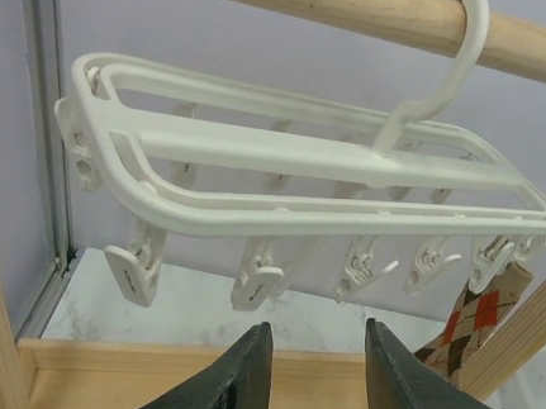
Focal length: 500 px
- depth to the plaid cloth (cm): 48.4
